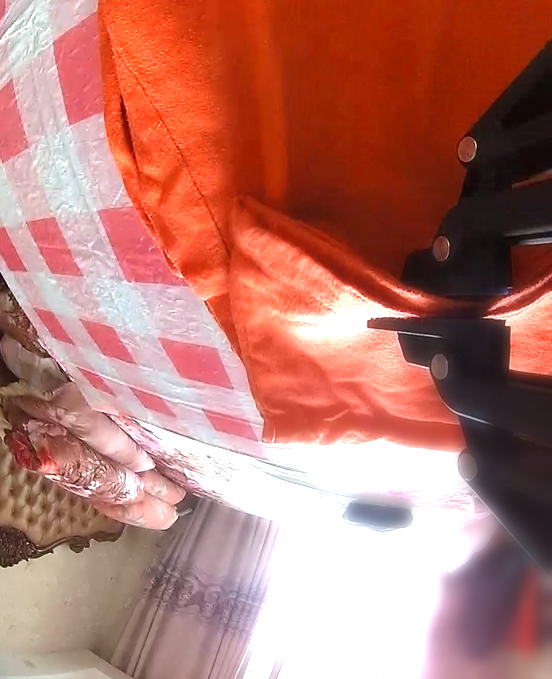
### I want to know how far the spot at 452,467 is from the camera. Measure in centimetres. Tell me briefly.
Roughly 29.9 cm.

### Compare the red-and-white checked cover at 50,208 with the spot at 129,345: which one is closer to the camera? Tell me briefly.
It looks like the red-and-white checked cover at 50,208 is nearer.

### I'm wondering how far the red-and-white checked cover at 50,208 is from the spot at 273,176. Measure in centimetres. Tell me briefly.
About 18.4 cm apart.

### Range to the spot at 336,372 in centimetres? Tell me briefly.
Around 17.1 cm.

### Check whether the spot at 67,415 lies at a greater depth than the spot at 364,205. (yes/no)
Yes.

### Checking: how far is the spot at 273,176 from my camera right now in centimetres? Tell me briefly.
I'd estimate 11.0 cm.

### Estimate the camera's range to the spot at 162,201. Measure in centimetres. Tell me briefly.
I'd estimate 12.2 cm.

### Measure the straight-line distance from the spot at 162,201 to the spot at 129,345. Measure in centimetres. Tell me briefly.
~19.7 cm

